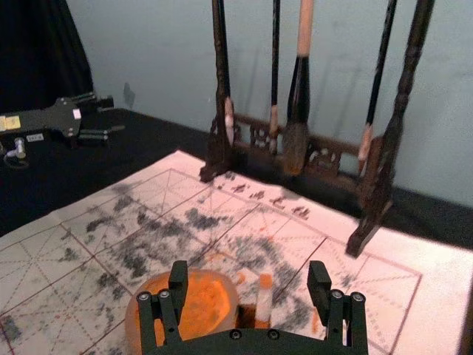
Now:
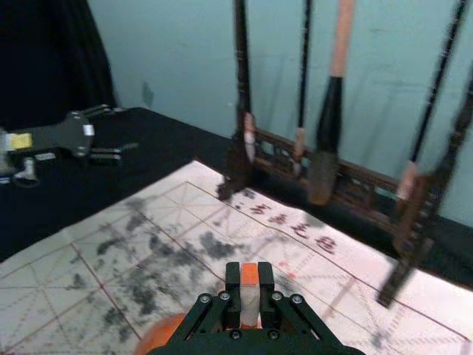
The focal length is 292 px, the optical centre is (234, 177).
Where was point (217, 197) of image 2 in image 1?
[200, 180]
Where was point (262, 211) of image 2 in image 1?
[243, 189]
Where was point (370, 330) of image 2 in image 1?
[341, 275]
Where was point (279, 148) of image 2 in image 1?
[256, 129]
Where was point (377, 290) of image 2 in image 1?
[346, 243]
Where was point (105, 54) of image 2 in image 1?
[85, 56]
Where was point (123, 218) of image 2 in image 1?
[110, 201]
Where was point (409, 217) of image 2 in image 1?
[369, 175]
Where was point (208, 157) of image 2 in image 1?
[190, 148]
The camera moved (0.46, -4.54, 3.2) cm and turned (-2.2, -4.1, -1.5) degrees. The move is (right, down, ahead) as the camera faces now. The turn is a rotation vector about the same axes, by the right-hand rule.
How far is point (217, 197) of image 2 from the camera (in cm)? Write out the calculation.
In image 1: (200, 180)
Lens distortion: small
Corrected for the turn = (200, 180) rotated by (2.2, 4.1, 1.5) degrees = (221, 168)
Disparity in y = 168 - 197 = -29 px
Pixels from centre = 168 - 177 = -9 px
Depth = (focal length * move down - pixels from centre * move ahead) / disparity = (292 * (-4.54) - (-9) * 3.2) / (-29) = (-1325.68 - (-28.8)) / (-29) = -1296.88 / (-29) = 44.7 cm
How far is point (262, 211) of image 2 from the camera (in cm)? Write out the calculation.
In image 1: (243, 189)
Lens distortion: small
Corrected for the turn = (243, 189) rotated by (2.2, 4.1, 1.5) degrees = (264, 178)
Disparity in y = 178 - 211 = -33 px
Pixels from centre = 178 - 177 = 1 px
Depth = (focal length * move down - pixels from centre * move ahead) / disparity = (292 * (-4.54) - 1 * 3.2) / (-33) = (-1325.68 - 3.2) / (-33) = -1328.88 / (-33) = 40.3 cm
